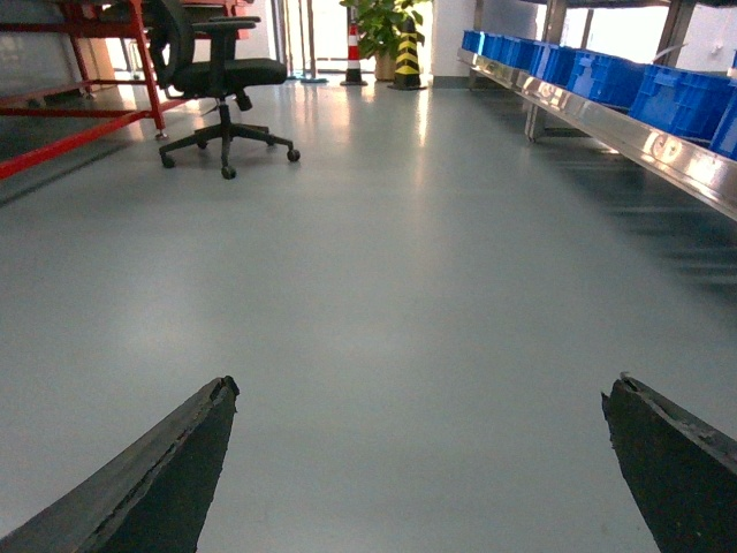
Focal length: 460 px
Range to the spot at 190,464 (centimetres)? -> 8.3 cm.
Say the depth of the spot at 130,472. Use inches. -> 2.8 in.
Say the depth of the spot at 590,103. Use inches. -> 64.0 in.
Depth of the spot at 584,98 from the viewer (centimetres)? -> 167.7 cm.
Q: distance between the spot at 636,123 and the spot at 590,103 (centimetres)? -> 32.5 cm.
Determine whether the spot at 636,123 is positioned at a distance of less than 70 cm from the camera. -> No.
